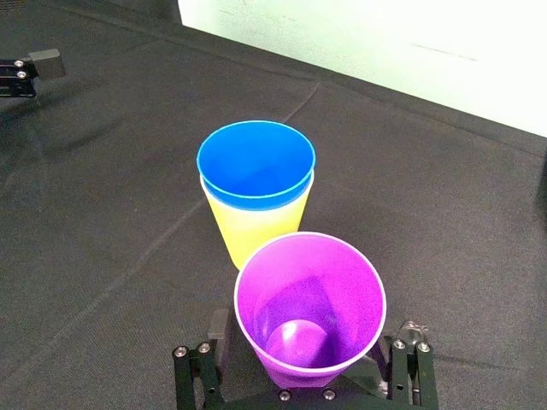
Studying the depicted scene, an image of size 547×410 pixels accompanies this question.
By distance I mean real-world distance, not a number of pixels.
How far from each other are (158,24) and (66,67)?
17.0 centimetres

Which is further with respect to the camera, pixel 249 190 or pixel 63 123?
pixel 63 123

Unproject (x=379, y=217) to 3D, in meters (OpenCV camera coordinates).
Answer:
(0.085, 0.006, 0.277)

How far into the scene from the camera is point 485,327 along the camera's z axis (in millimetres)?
218

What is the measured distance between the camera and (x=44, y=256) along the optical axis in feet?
0.813

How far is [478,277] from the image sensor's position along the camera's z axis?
0.796 feet

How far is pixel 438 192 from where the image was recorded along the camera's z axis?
29.7 centimetres

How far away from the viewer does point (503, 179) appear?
309 millimetres

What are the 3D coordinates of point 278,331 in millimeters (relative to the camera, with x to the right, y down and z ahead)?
(1, 76, 209)

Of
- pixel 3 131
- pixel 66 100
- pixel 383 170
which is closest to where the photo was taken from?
pixel 383 170

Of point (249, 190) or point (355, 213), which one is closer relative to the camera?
point (249, 190)

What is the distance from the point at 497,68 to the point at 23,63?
0.645m

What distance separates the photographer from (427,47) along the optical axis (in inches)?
23.41

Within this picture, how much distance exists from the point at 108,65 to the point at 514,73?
0.621 metres

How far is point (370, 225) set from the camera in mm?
272

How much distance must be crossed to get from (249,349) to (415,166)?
0.226 metres

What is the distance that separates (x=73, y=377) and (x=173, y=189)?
157 millimetres

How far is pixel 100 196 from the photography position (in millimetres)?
289

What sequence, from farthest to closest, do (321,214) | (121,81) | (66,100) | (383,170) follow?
(121,81)
(66,100)
(383,170)
(321,214)

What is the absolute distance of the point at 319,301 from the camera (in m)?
0.194

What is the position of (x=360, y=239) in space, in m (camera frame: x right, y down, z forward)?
(0.065, 0.023, 0.263)

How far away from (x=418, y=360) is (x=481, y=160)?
255mm

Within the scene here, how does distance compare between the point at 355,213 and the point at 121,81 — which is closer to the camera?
the point at 355,213
